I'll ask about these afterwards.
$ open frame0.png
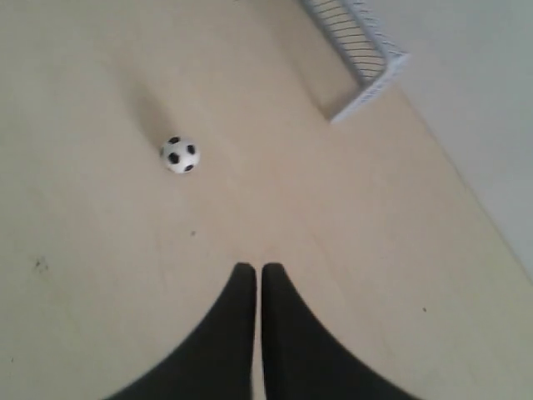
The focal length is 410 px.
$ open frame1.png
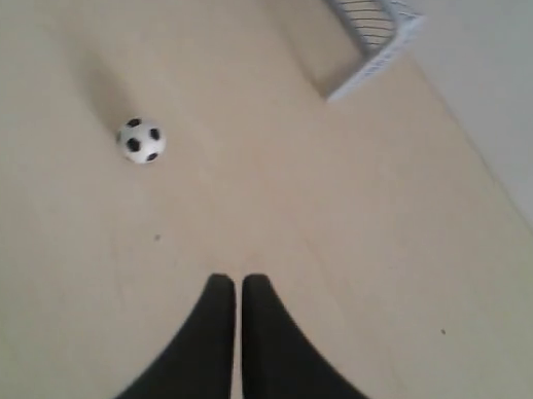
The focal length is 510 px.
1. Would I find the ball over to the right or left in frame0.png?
left
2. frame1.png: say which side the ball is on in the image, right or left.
left
